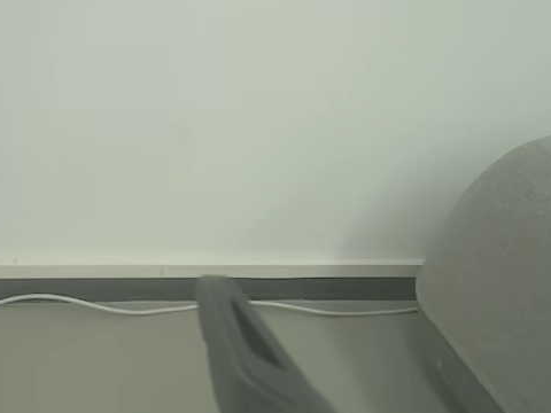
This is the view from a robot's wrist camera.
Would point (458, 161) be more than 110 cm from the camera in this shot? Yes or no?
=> no
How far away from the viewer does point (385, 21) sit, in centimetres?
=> approx. 67.6 cm
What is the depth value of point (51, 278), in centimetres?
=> approx. 72.7 cm
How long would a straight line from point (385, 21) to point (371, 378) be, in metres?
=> approx. 0.427 m
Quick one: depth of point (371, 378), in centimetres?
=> approx. 77.2 cm
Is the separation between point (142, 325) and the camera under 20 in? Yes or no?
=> no
